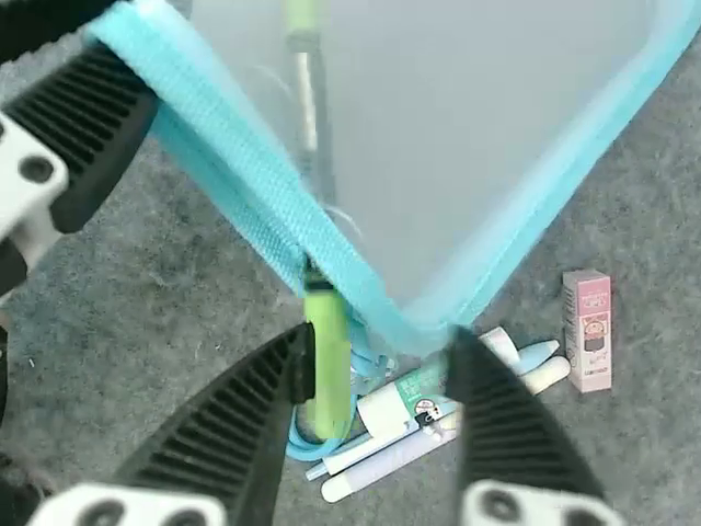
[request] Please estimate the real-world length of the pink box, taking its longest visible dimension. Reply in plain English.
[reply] The longest visible dimension of the pink box is 0.062 meters.
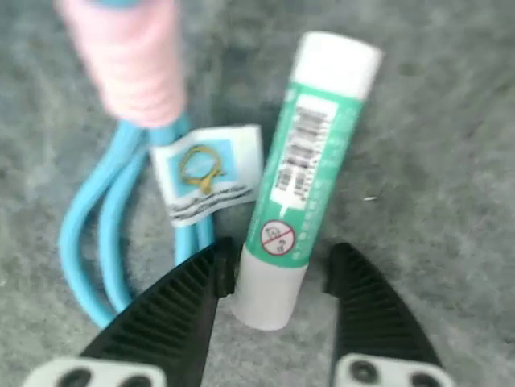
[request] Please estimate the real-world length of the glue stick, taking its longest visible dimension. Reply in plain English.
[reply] The longest visible dimension of the glue stick is 0.086 meters.
